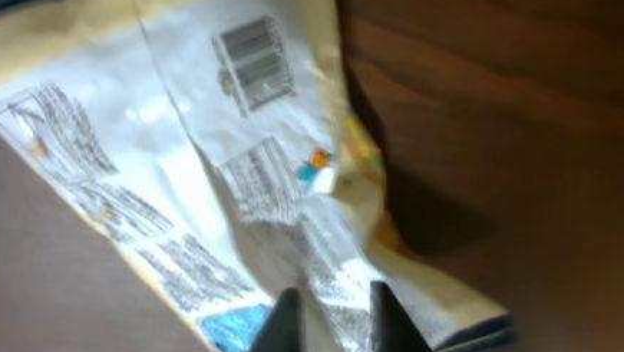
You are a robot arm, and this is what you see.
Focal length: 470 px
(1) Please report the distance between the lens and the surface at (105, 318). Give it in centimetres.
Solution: 22.0
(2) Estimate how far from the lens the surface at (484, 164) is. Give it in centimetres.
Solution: 22.3
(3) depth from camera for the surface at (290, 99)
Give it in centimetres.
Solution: 17.4
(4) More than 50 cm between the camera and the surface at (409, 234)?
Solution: No.
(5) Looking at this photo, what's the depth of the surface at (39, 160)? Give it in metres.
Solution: 0.178
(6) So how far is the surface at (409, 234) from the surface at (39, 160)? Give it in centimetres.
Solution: 16.6
